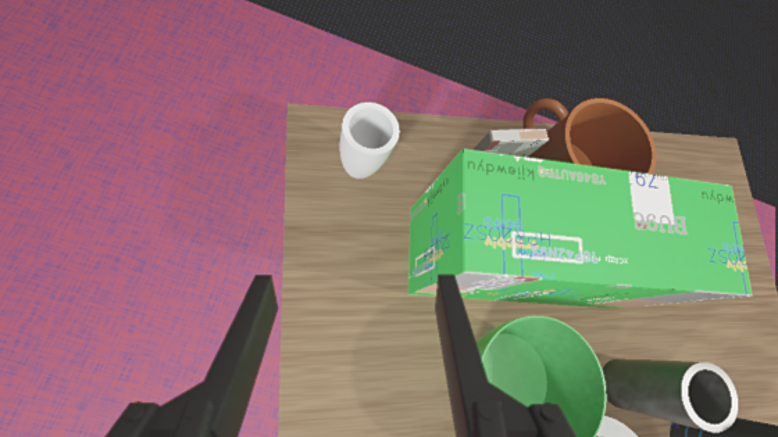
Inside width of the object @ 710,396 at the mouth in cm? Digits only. 3.9
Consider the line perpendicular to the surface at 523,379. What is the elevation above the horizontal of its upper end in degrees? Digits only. 90
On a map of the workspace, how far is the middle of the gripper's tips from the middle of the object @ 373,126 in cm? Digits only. 14.6
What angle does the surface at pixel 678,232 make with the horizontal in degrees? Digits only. 0
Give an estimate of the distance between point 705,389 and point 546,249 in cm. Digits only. 20.4
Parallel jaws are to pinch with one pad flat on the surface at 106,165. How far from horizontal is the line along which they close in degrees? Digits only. 90
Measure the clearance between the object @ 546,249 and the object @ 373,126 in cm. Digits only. 4.2
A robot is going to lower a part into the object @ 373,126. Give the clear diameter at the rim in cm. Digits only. 3.6
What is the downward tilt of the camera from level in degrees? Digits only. 69
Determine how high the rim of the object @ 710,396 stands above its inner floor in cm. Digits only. 8.0
